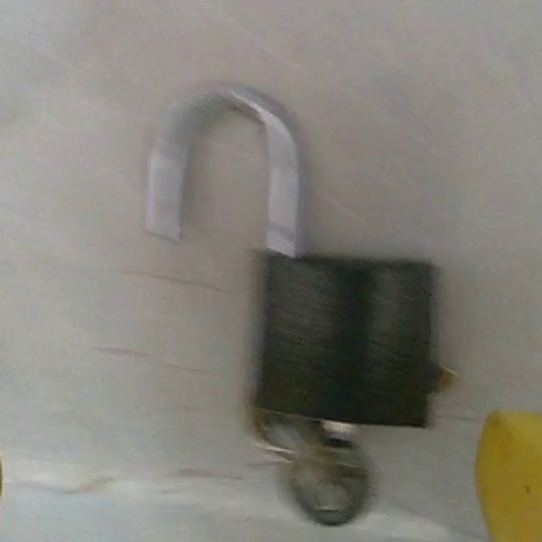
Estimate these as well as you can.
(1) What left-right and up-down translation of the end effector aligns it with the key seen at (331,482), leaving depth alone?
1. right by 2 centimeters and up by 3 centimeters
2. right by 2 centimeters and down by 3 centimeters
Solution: 2
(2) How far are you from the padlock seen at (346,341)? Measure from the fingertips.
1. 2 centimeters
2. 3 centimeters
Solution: 2
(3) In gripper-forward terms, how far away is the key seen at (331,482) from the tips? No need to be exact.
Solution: 2 centimeters
